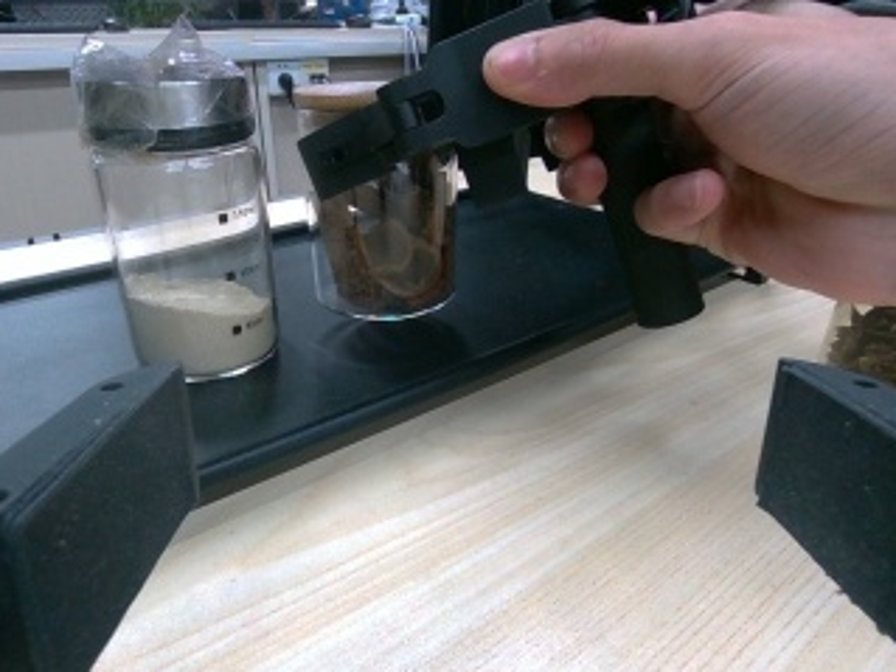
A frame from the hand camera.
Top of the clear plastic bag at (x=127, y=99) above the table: 12.7 cm
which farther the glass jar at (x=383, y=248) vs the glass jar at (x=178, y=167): The glass jar at (x=383, y=248)
